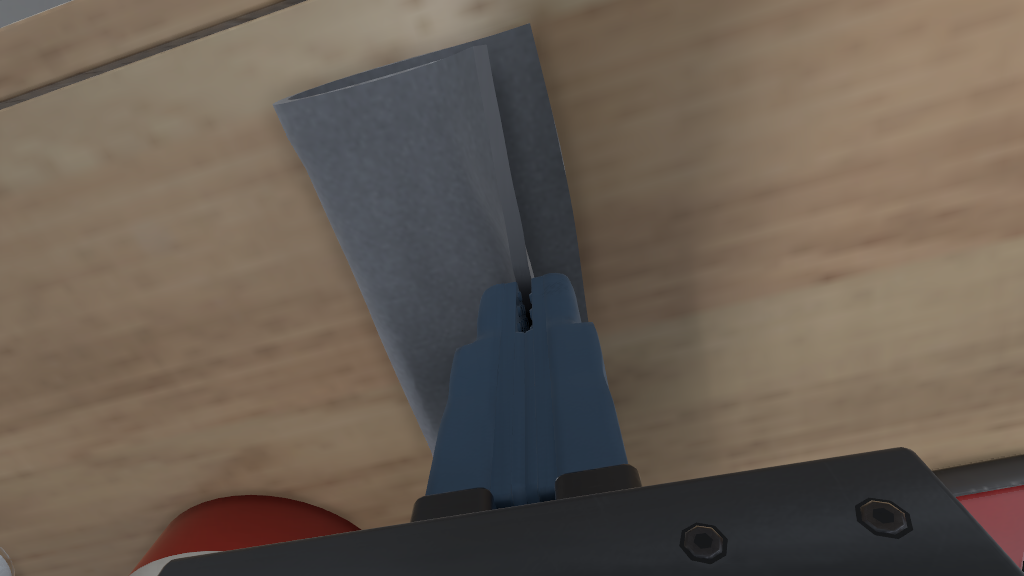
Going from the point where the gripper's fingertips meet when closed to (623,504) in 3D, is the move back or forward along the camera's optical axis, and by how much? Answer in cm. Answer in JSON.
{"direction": "back", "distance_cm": 9.1}

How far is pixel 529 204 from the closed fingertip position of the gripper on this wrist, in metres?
0.041

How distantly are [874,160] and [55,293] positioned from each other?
287 millimetres

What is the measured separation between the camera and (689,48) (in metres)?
0.155

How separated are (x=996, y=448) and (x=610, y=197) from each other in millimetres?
199

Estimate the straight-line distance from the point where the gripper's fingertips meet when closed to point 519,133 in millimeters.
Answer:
57

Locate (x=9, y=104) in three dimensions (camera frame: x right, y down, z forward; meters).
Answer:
(-0.168, -0.061, 0.177)

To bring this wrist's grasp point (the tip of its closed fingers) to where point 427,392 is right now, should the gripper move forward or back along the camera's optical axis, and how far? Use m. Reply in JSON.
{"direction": "forward", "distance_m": 0.035}

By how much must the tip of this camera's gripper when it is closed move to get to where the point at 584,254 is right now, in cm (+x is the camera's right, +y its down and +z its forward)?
(1.9, -2.1, 3.2)

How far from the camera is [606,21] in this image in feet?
0.500

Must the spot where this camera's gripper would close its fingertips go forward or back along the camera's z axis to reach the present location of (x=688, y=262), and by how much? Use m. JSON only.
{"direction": "forward", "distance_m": 0.032}

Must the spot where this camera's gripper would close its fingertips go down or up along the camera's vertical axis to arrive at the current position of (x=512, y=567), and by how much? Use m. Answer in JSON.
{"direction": "down", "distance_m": 0.021}

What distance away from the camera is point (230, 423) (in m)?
0.222

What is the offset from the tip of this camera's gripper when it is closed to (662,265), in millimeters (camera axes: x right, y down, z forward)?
(46, -17, 33)

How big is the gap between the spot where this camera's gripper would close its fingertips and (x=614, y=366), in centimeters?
6.6

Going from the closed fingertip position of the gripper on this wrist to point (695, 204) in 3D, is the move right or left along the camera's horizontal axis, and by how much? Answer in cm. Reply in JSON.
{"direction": "right", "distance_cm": 5.4}

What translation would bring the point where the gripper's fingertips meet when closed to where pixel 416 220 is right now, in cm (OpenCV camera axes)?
(-3.5, -3.0, 0.8)

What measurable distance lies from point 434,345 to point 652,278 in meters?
0.080

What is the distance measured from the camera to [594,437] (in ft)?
0.282

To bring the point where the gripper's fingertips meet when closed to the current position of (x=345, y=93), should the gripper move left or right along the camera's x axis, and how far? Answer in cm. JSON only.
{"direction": "left", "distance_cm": 5.1}
